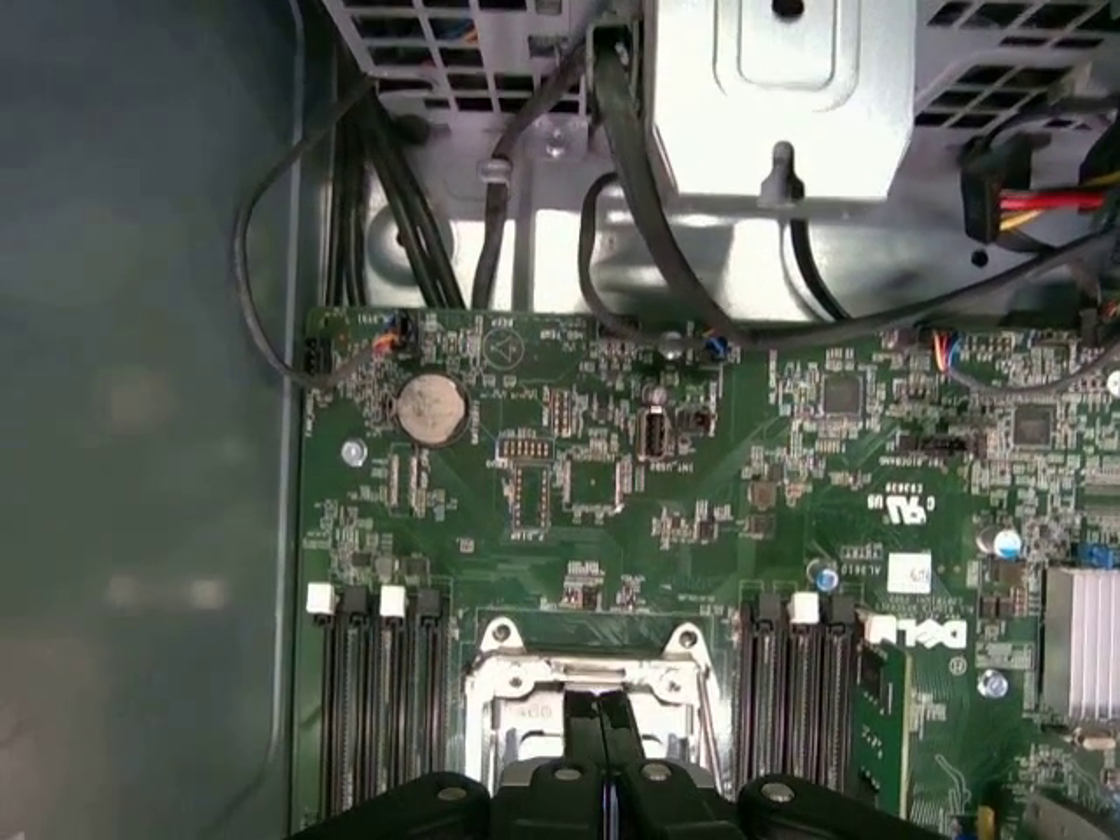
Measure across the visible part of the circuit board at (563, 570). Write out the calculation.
Real size ≈ 22.5 cm
Opposite edges: (300, 566), (1044, 578)
Apparent size = √((1044 - 300)² + (578 - 566)²) = 744 px
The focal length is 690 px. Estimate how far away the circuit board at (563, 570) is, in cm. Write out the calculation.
Distance = focal length × real size / apparent size = 690 × 22.5 / 744 = 20.9 cm
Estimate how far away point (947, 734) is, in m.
0.207
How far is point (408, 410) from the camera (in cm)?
20.3
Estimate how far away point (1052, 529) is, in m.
0.207
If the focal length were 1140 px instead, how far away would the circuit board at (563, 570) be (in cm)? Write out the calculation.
Distance = focal length × real size / apparent size = 1140 × 22.5 / 744 = 34.5 cm
